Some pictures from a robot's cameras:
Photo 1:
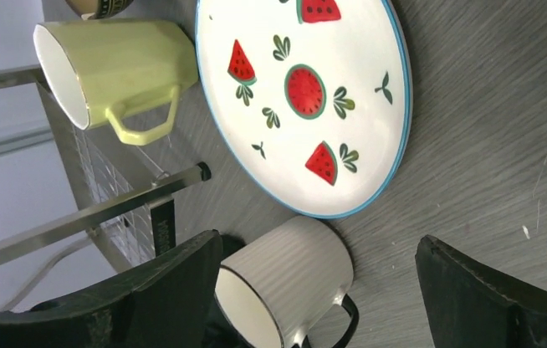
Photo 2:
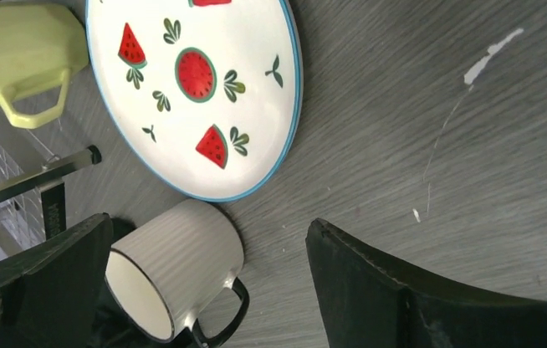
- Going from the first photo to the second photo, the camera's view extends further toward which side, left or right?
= right
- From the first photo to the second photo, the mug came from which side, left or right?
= right
